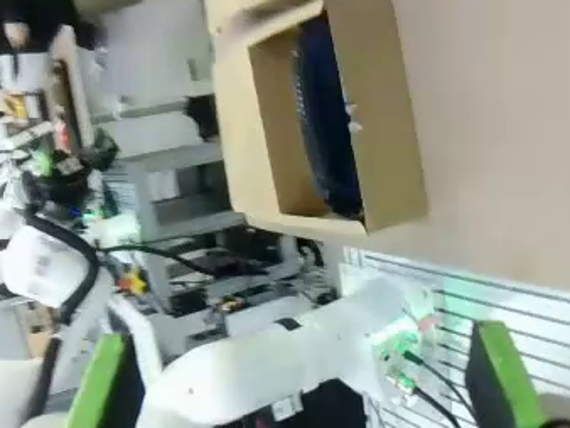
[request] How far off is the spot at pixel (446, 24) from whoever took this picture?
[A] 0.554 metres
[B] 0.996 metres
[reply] [A] 0.554 metres
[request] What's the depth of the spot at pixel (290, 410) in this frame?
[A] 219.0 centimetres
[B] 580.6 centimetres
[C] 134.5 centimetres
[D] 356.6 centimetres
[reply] [A] 219.0 centimetres
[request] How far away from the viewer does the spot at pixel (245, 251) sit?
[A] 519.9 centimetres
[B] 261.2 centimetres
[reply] [B] 261.2 centimetres
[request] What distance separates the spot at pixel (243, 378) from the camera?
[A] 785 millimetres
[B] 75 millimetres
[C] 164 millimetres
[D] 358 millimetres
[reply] [A] 785 millimetres
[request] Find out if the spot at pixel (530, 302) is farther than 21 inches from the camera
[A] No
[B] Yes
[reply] [B] Yes
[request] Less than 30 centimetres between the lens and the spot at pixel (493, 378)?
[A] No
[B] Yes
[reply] [B] Yes
